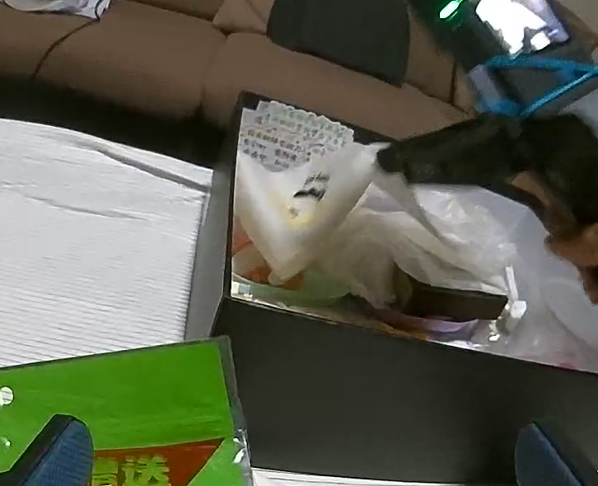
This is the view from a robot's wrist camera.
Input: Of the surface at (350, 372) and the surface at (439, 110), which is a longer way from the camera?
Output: It's the surface at (439, 110).
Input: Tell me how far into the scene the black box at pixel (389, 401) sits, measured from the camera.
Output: The depth is 24.0 centimeters.
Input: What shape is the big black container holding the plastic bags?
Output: It is a rectangular box with an open top.
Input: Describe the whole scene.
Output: A large open black box holding crumpled plastic bags and other items stands by a ribbed white surface, with a dark gripper reaching in from the right and holding a pale plastic bag. A bright green packet with yellow and red printing lies in the lower left. A brown sofa with a dark item on it is in the background.
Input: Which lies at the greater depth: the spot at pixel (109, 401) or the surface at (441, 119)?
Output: The surface at (441, 119) is the more distant one.
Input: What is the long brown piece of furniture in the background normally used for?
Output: Sitting on
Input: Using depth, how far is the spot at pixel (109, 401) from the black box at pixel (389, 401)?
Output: It's about 13.3 centimeters.
